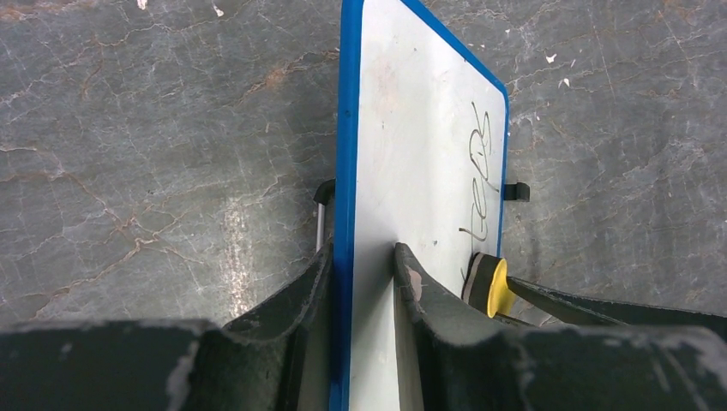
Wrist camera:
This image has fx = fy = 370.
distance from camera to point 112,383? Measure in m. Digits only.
0.032

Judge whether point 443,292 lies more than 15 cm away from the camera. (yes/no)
no

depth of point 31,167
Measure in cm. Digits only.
23.9

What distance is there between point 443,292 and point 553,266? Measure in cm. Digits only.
28.1

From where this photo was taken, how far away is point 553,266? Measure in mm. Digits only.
333

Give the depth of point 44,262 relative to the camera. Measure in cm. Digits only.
24.5

